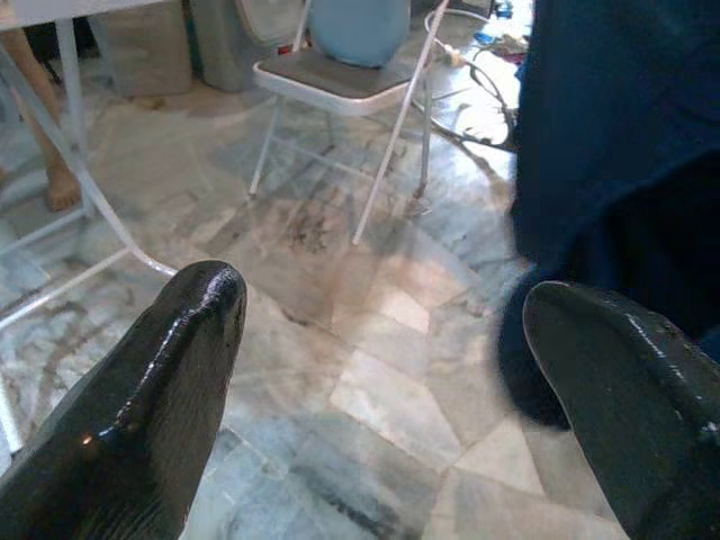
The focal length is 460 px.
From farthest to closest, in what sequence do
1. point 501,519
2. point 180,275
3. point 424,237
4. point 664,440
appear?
1. point 424,237
2. point 501,519
3. point 180,275
4. point 664,440

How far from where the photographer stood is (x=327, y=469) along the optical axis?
81.5cm

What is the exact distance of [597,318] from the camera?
8.0 cm

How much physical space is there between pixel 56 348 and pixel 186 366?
3.573ft

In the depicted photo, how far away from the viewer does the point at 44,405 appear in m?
0.859

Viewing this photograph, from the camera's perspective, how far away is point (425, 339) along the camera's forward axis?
1027 millimetres

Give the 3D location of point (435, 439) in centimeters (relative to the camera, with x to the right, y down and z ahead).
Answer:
(13.5, 32.2, 86.4)

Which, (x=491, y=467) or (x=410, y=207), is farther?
(x=410, y=207)

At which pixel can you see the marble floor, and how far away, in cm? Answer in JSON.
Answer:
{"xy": [371, 371], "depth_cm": 95.6}

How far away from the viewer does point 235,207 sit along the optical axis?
132.2cm

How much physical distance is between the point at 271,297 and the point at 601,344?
103.8cm

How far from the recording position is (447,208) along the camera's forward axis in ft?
4.548

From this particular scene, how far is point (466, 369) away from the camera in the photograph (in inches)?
38.41

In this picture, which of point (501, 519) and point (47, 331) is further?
point (47, 331)

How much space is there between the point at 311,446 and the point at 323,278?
0.424m

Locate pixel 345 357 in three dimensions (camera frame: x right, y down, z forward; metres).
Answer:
(-0.039, 0.188, 0.977)

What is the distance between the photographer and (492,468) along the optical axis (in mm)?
834

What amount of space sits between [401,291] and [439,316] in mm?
113
